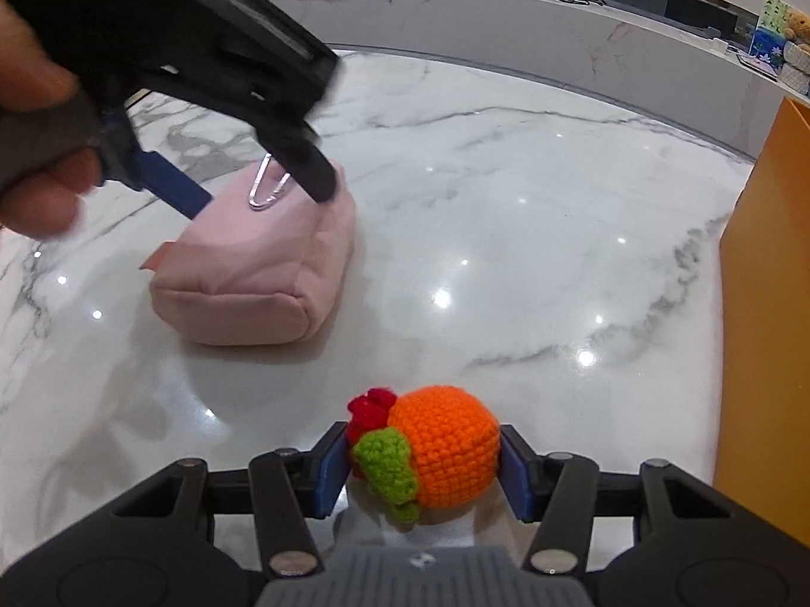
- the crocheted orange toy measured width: 4.2 centimetres
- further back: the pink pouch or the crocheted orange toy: the pink pouch
